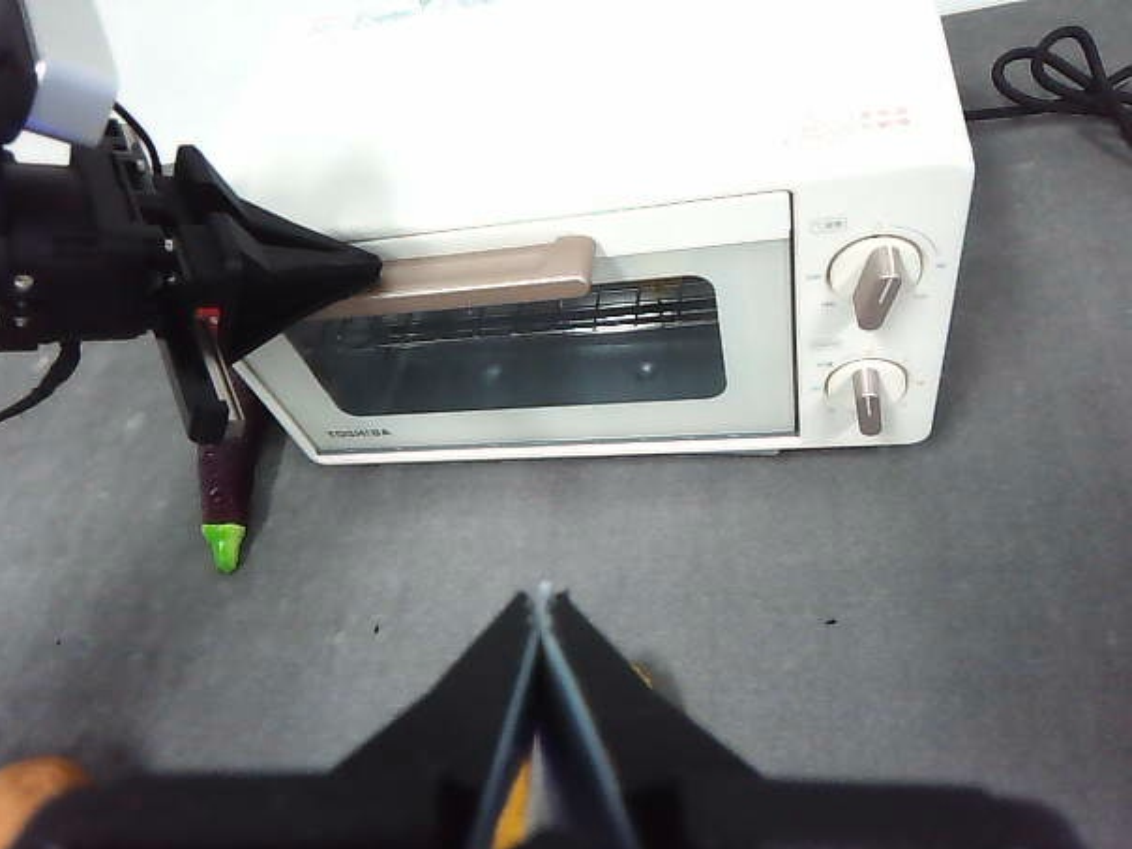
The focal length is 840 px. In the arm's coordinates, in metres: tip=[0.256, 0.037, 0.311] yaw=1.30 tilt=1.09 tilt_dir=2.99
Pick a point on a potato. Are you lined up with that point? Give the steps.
Potato: at (14, 804)
Spot straight below the gripper: below the picture
Offset right in the picture ≈ -0.315 m
Offset up in the picture ≈ 0.065 m
Picture right, in the arm's axes = (cos(yaw), sin(yaw)) = (cos(1.30), sin(1.30)) = (0.267, 0.964)
Picture up, in the arm's axes = (-sin(yaw), cos(yaw)) = (-0.964, 0.267)
Move = offset right × picture right + offset up × picture up = -0.315 × (0.267, 0.964) + 0.065 × (-0.964, 0.267) = (-0.147, -0.286) m
New position = tip + move = (0.256, 0.037) + (-0.147, -0.286) = (0.109, -0.249) m
Distance to move = √((-0.147)² + (-0.286)²) = 0.322 m
Lined up (within 0.02 m)? 0.322 ≥ 0.02, so no
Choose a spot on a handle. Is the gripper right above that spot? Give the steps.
Handle: at (486, 276)
Spot straight below the gripper: below the picture
Offset right in the picture ≈ -0.048 m
Offset up in the picture ≈ 0.216 m
Picture right, in the arm's axes = (cos(yaw), sin(yaw)) = (cos(1.30), sin(1.30)) = (0.267, 0.964)
Picture up, in the arm's axes = (-sin(yaw), cos(yaw)) = (-0.964, 0.267)
Move = offset right × picture right + offset up × picture up = -0.048 × (0.267, 0.964) + 0.216 × (-0.964, 0.267) = (-0.221, 0.011) m
New position = tip + move = (0.256, 0.037) + (-0.221, 0.011) = (0.035, 0.048) m
Distance to move = √((-0.221)² + 0.011²) = 0.221 m
Lined up (within 0.02 m)? 0.221 ≥ 0.02, so no
